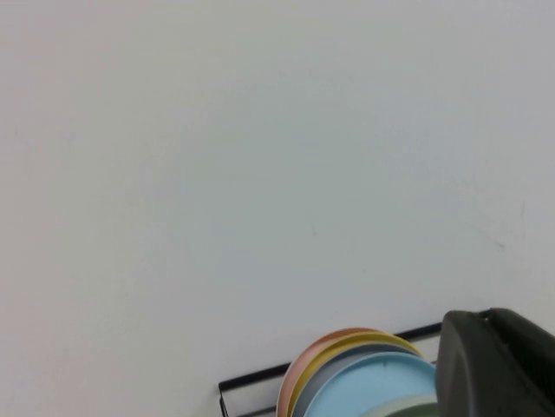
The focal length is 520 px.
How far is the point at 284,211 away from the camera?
2.135 ft

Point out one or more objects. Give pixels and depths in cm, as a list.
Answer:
- plate tops (364, 374): 55.9 cm

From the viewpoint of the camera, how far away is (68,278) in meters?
0.60

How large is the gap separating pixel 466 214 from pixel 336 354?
11.08 inches

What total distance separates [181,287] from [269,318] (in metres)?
0.12

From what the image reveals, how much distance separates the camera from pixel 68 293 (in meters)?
0.61

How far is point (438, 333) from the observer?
2.349 feet

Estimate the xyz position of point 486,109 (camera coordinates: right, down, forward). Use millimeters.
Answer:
(278, -139, 693)

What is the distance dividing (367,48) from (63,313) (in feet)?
1.57

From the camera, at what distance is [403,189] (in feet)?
2.24

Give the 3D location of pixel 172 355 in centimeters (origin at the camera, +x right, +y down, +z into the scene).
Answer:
(-12.5, 17.1, 64.2)

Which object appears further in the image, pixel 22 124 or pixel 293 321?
pixel 293 321

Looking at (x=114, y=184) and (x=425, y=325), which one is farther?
(x=425, y=325)

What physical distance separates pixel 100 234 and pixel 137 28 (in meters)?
0.24

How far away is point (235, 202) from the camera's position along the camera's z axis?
635mm

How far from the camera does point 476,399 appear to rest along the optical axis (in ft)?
0.27

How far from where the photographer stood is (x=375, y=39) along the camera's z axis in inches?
25.50
